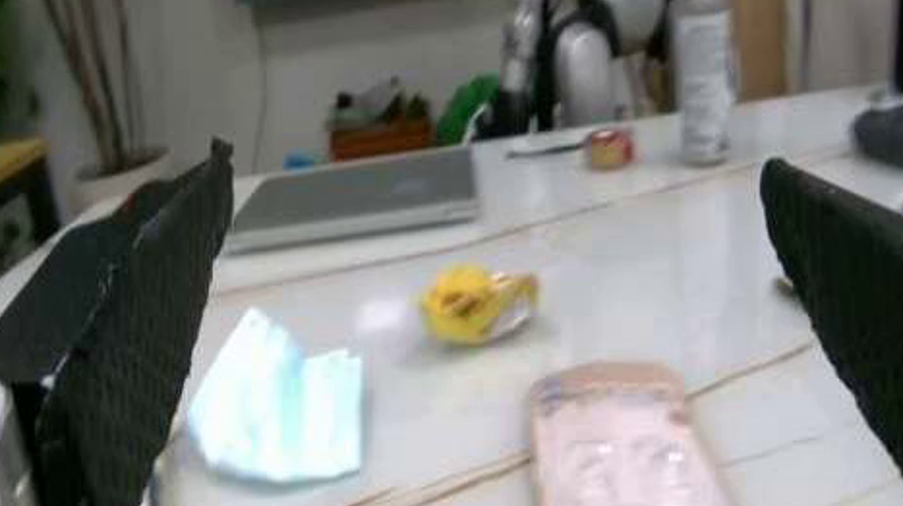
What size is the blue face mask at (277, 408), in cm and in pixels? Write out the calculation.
Physical size ≈ 12.5 cm
Endpoints: (206, 376), (361, 446)
Size in pixels = √((361 − 206)² + (446 − 376)²) = 170 px
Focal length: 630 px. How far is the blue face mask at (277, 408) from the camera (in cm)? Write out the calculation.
Depth = focal length × physical size ÷ size in pixels = 630 × 12.5 ÷ 170 = 46.3 cm
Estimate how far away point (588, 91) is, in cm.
105.2
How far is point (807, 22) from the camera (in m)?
2.15
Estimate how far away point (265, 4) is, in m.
2.61
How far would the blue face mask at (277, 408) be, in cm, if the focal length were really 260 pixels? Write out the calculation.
Depth = focal length × physical size ÷ size in pixels = 260 × 12.5 ÷ 170 = 19.1 cm
